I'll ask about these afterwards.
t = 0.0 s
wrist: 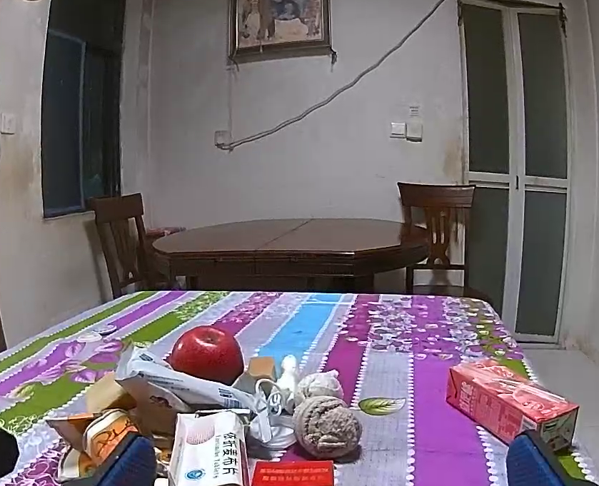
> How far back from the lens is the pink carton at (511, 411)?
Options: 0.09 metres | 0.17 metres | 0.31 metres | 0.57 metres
0.31 metres
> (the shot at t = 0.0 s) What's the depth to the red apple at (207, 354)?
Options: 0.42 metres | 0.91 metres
0.42 metres
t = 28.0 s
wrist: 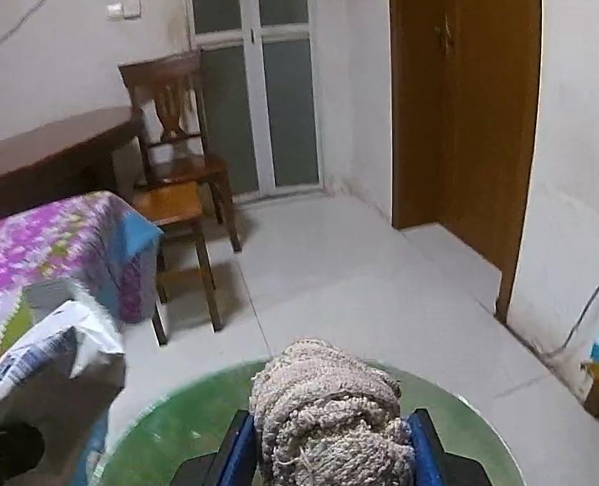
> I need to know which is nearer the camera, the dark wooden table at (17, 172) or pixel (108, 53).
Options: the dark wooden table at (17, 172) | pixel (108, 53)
the dark wooden table at (17, 172)
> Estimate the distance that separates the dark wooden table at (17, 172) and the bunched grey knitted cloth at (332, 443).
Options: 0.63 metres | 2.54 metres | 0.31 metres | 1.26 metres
1.26 metres
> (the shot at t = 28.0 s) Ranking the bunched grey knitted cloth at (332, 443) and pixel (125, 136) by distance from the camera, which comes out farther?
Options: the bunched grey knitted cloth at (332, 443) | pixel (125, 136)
pixel (125, 136)
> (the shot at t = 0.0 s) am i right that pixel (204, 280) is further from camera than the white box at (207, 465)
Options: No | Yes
Yes
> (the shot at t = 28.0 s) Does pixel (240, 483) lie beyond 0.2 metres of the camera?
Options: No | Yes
No
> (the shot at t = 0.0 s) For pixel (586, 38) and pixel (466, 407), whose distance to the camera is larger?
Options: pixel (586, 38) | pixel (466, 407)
pixel (586, 38)
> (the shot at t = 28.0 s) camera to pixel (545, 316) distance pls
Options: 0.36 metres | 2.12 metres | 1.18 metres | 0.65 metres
1.18 metres
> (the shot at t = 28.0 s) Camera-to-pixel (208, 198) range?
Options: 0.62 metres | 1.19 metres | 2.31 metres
2.31 metres
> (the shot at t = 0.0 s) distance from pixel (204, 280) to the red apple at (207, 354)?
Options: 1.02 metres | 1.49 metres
1.02 metres
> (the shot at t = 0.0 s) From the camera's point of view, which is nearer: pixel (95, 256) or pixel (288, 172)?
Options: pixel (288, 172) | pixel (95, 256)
pixel (95, 256)
